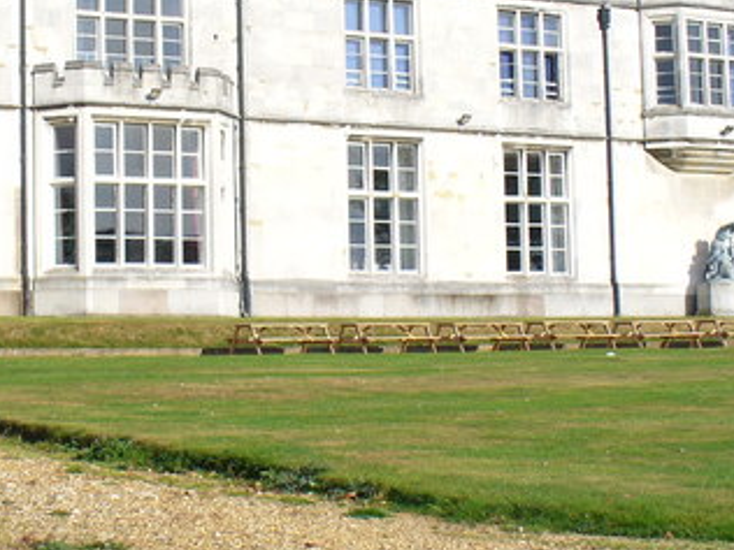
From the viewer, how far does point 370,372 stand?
23997 mm

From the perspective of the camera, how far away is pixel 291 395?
1955cm

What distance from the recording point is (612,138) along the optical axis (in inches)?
1685

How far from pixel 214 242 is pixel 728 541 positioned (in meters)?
26.6

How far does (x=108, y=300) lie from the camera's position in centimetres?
3509

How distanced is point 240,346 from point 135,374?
789cm

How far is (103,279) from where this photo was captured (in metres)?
35.1

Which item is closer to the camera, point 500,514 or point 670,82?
point 500,514

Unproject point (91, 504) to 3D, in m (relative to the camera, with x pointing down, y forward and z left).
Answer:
(1.54, 11.88, 1.84)

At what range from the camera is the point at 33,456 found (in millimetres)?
14403

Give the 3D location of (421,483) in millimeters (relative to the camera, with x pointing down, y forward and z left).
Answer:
(1412, 12082, -368)

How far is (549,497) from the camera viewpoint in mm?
11357

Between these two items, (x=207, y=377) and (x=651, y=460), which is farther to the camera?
(x=207, y=377)

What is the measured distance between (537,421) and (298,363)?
10251 mm

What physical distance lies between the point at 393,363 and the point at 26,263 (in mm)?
11604

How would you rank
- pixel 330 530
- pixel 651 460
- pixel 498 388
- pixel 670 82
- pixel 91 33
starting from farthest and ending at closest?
pixel 670 82
pixel 91 33
pixel 498 388
pixel 651 460
pixel 330 530

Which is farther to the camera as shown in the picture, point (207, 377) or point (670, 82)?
point (670, 82)

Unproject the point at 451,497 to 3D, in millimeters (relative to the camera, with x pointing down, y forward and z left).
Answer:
(1442, 11573, -547)

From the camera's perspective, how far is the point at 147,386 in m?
20.7

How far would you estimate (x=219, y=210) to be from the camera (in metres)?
36.8

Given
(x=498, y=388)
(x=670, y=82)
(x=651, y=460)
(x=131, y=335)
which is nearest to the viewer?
(x=651, y=460)

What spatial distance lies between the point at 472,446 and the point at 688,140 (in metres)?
30.0

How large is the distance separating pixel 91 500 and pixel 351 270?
27.6 metres
